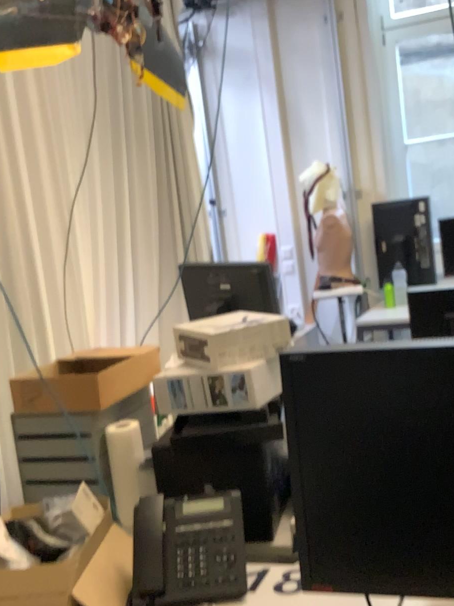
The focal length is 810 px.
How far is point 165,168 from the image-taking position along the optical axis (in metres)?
3.96

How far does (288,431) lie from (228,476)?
2.45ft

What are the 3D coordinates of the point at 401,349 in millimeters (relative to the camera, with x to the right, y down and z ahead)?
(246, 65, 1132)

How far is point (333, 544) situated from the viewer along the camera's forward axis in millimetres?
1189

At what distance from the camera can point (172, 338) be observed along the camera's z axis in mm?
2001

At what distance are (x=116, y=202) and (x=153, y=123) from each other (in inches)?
21.6

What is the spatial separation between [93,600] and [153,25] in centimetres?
151

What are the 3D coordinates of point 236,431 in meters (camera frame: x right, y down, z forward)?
(0.02, 0.30, 1.90)

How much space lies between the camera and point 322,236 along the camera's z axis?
4.96 metres

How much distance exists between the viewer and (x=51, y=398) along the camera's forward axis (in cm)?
210

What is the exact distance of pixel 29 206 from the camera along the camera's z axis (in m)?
2.80

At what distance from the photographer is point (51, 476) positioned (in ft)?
7.18

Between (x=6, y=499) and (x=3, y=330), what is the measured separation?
2.16 ft

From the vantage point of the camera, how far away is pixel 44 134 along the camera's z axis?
283cm

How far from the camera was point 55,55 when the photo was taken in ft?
5.99

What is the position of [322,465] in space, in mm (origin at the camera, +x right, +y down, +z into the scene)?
(141, 239, 1185)
